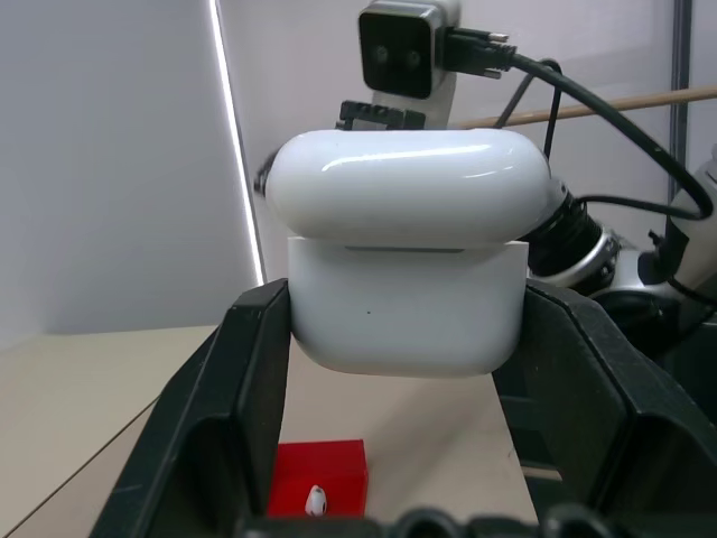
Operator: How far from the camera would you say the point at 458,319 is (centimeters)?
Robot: Close to 9 cm.
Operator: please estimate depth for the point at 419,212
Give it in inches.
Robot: Close to 3 in.
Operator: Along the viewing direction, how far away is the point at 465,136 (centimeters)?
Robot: Maybe 8 cm.
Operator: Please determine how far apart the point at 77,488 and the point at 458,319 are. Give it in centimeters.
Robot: Around 42 cm.
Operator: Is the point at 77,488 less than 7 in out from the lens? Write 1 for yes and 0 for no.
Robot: 0
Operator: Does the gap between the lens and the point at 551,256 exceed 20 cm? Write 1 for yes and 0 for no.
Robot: 1
